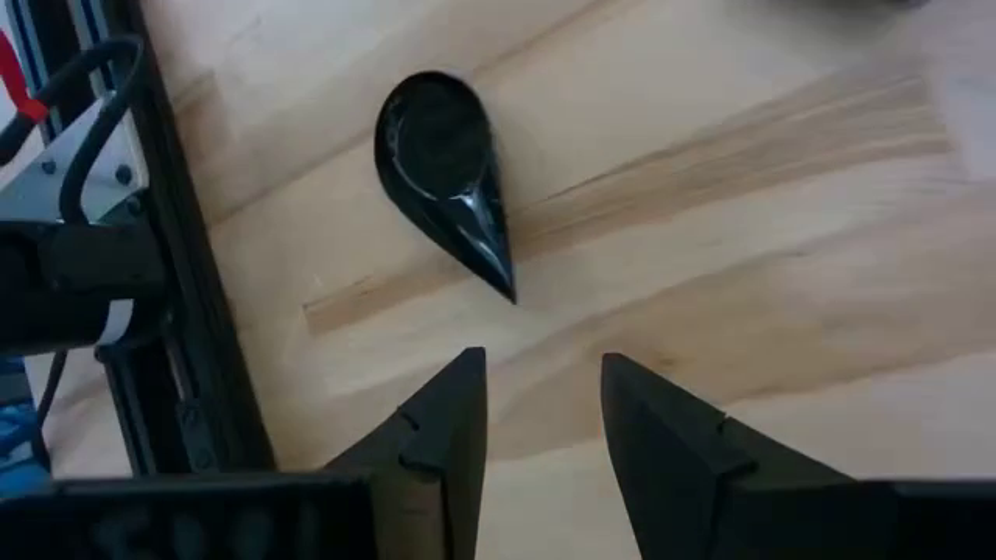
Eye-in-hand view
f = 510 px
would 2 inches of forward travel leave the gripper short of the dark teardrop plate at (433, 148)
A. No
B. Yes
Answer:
B
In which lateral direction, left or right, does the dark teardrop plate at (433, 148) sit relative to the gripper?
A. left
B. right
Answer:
A
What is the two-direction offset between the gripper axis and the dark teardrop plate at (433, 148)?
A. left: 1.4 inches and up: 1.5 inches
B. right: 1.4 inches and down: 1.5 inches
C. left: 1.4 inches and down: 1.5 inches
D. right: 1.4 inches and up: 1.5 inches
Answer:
A
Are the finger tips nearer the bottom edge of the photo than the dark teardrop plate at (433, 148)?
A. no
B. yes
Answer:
B
